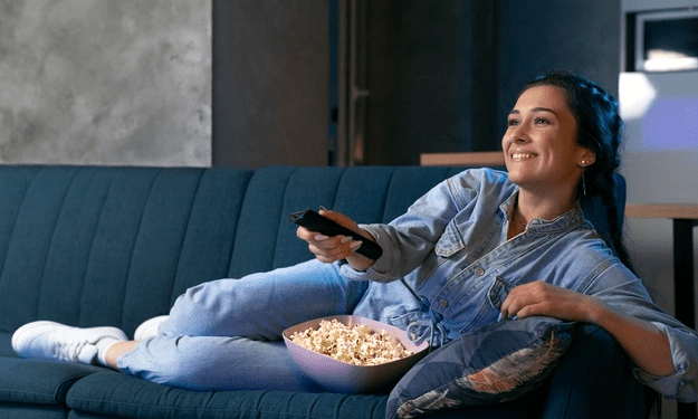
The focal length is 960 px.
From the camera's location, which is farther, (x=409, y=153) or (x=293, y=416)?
(x=409, y=153)

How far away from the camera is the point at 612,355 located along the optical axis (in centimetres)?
163

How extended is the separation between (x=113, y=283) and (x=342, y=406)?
1274mm

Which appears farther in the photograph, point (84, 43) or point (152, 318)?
point (84, 43)

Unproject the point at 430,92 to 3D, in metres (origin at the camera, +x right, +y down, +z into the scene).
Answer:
(0.56, -0.81, 6.64)

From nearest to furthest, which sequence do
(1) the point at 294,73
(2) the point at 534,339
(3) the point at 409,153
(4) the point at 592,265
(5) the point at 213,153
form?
1. (2) the point at 534,339
2. (4) the point at 592,265
3. (5) the point at 213,153
4. (1) the point at 294,73
5. (3) the point at 409,153

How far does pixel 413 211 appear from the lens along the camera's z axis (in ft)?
7.11

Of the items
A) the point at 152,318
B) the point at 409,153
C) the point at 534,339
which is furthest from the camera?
the point at 409,153

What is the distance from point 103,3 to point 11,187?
1.24 m

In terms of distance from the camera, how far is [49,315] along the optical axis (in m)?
2.95

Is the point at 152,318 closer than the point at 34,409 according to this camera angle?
No

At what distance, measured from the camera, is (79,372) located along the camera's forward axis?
2.23 meters

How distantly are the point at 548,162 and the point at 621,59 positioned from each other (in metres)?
3.42

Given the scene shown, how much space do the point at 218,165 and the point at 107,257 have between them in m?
1.31

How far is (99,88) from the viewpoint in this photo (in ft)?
13.6

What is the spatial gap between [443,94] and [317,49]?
150 cm

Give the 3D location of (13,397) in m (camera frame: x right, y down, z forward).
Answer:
(-0.77, 0.43, 2.21)

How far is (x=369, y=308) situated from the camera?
85.7 inches

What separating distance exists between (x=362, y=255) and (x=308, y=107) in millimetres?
3397

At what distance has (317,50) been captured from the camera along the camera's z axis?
17.5 feet

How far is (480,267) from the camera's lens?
6.54 ft

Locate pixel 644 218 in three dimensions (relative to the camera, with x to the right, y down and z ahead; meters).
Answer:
(0.94, 0.03, 3.07)

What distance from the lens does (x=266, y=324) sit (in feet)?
7.06
